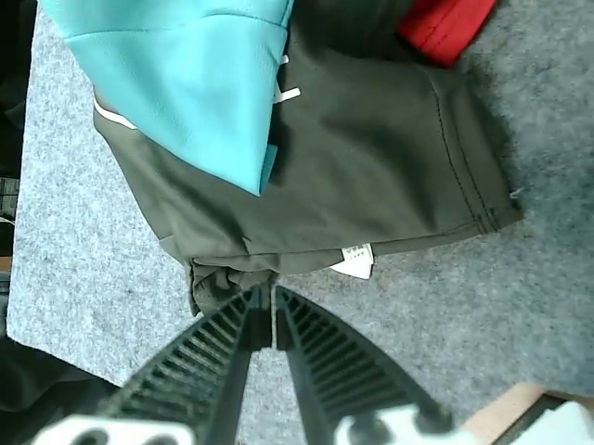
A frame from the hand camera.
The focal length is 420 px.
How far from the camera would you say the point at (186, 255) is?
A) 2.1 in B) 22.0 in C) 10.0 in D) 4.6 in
C
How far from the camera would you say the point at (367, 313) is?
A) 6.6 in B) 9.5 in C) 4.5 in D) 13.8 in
B
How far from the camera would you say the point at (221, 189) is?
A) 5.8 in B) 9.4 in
B
